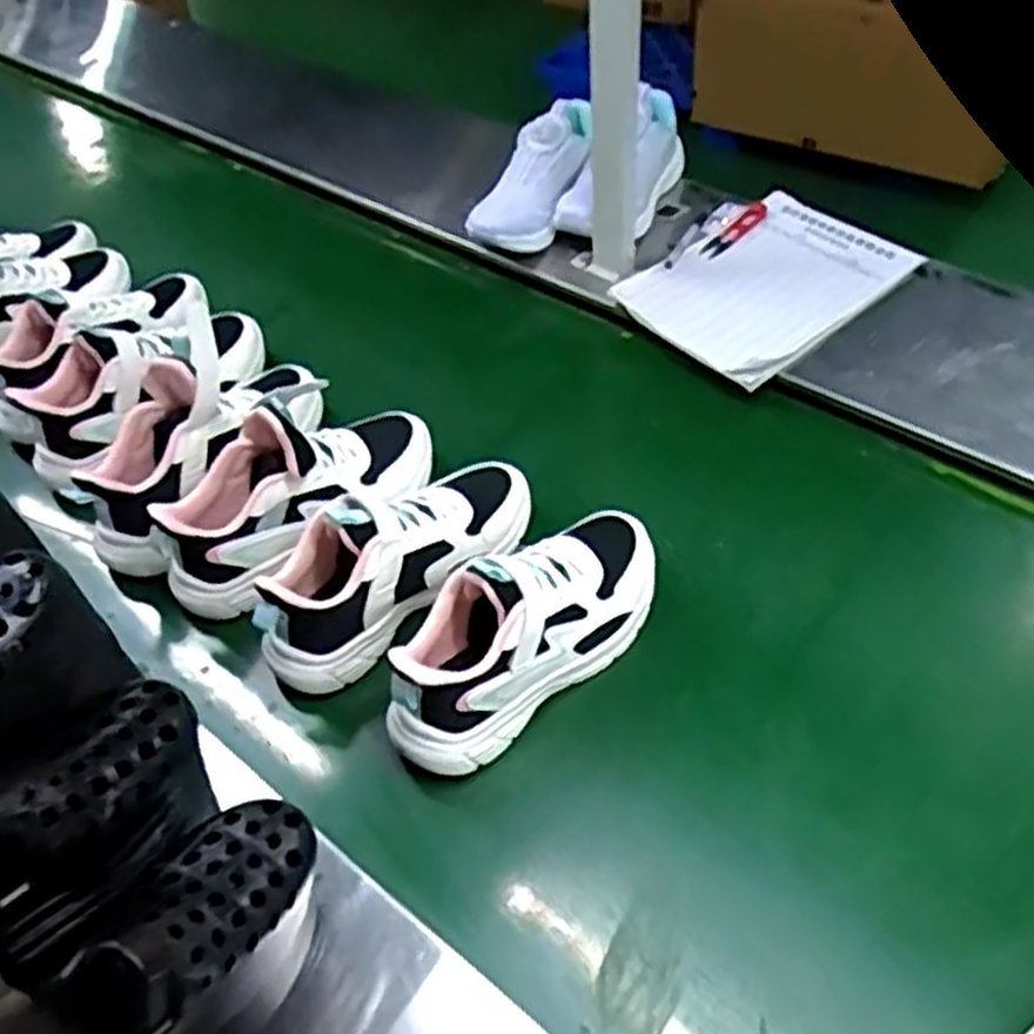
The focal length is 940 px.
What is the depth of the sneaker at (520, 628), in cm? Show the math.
Opposite edges: (388, 737), (644, 525)
Actual size across the line of sight ≈ 23.7 cm
Size in the image = √((644 − 388)² + (737 − 525)²) = 332 px
Depth = focal length × actual size ÷ size in the image = 940 × 23.7 ÷ 332 = 67.1 cm
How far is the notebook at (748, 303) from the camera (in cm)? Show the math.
Opposite edges: (611, 295), (925, 258)
Actual size across the line of sight ≈ 31.4 cm
Size in the image = √((925 − 611)² + (295 − 258)²) = 316 px
Depth = focal length × actual size ÷ size in the image = 940 × 31.4 ÷ 316 = 93.4 cm
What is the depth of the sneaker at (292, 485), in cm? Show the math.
Opposite edges: (174, 596), (423, 419)
Actual size across the line of sight ≈ 24.8 cm
Size in the image = √((423 − 174)² + (596 − 419)²) = 305 px
Depth = focal length × actual size ÷ size in the image = 940 × 24.8 ÷ 305 = 76.4 cm
